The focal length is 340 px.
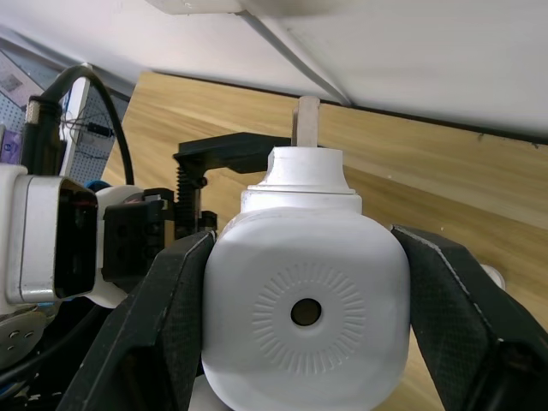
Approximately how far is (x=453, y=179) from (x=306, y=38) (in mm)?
149

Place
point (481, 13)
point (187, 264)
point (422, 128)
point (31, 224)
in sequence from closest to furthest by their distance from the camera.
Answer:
point (187, 264), point (31, 224), point (481, 13), point (422, 128)

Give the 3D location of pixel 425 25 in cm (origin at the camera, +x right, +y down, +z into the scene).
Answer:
(7.7, -9.2, 16.9)

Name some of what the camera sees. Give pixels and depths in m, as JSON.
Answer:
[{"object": "mosquito repellent heater", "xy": [303, 316], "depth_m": 0.087}]

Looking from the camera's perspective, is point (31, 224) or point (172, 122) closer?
point (31, 224)

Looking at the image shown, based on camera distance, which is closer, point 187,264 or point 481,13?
point 187,264

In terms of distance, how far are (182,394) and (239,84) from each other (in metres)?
0.412

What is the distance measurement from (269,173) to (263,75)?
0.945 ft

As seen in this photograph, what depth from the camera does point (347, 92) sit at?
1.012ft

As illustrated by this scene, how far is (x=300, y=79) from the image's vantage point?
0.316 metres

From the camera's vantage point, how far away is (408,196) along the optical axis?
10.50 inches

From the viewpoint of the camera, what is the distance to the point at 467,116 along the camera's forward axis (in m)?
0.253

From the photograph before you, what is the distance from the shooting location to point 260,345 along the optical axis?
85mm

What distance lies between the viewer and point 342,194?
92 mm

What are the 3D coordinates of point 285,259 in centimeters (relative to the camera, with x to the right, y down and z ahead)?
(0.3, 1.4, 8.4)

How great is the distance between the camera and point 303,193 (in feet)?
0.300

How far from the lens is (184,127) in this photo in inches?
18.22

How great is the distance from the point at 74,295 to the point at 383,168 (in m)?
0.239
